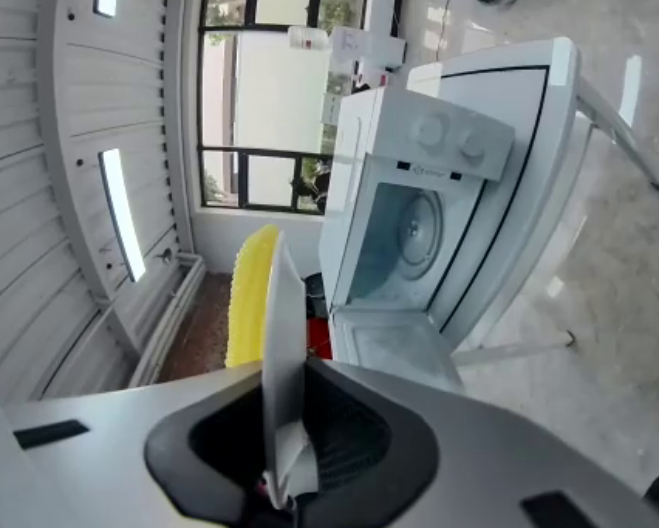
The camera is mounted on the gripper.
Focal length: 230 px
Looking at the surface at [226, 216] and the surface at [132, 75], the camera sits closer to the surface at [132, 75].
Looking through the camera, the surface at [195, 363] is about 2.46 m away.
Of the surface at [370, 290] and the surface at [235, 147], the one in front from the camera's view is the surface at [370, 290].
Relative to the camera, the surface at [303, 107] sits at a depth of 2.75 m.
